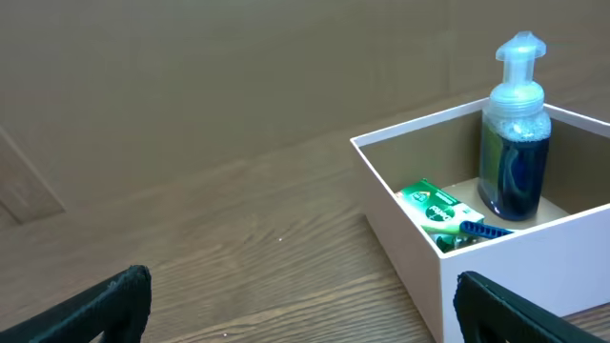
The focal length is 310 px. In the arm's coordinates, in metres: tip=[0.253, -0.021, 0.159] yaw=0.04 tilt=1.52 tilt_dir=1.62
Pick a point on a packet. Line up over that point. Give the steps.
Packet: pixel (434, 206)
Spot straight below the gripper: below the image
Offset right in the image ≈ 0.103 m
Offset up in the image ≈ 0.194 m
Image right, in the arm's axes = (cos(yaw), sin(yaw)) = (cos(0.04), sin(0.04)) = (0.999, 0.040)
Image up, in the arm's axes = (-sin(yaw), cos(yaw)) = (-0.040, 0.999)
Move = offset right · image right + offset up · image up = 0.103 · (0.999, 0.040) + 0.194 · (-0.040, 0.999) = (0.095, 0.198) m
New position = tip + move = (0.253, -0.021) + (0.095, 0.198) = (0.348, 0.177) m
Distance to move = √(0.095² + 0.198²) = 0.220 m
Lined up to begin with (within 0.02 m)? 0.220 ≥ 0.02, so no
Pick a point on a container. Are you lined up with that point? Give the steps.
Container: pixel (495, 252)
Spot straight below the gripper: below the image
Offset right in the image ≈ 0.095 m
Offset up in the image ≈ 0.064 m
Image right, in the arm's axes = (cos(yaw), sin(yaw)) = (cos(0.04), sin(0.04)) = (0.999, 0.040)
Image up, in the arm's axes = (-sin(yaw), cos(yaw)) = (-0.040, 0.999)
Move = offset right · image right + offset up · image up = 0.095 · (0.999, 0.040) + 0.064 · (-0.040, 0.999) = (0.092, 0.068) m
New position = tip + move = (0.253, -0.021) + (0.092, 0.068) = (0.345, 0.047) m
Distance to move = √(0.092² + 0.068²) = 0.114 m
Lined up (within 0.02 m)? 0.114 ≥ 0.02, so no
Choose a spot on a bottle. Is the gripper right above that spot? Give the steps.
Bottle: pixel (516, 143)
Spot straight below the gripper: below the image
Offset right in the image ≈ 0.172 m
Offset up in the image ≈ 0.182 m
Image right, in the arm's axes = (cos(yaw), sin(yaw)) = (cos(0.04), sin(0.04)) = (0.999, 0.040)
Image up, in the arm's axes = (-sin(yaw), cos(yaw)) = (-0.040, 0.999)
Move = offset right · image right + offset up · image up = 0.172 · (0.999, 0.040) + 0.182 · (-0.040, 0.999) = (0.165, 0.189) m
New position = tip + move = (0.253, -0.021) + (0.165, 0.189) = (0.418, 0.168) m
Distance to move = √(0.165² + 0.189²) = 0.251 m
Lined up (within 0.02 m)? 0.251 ≥ 0.02, so no
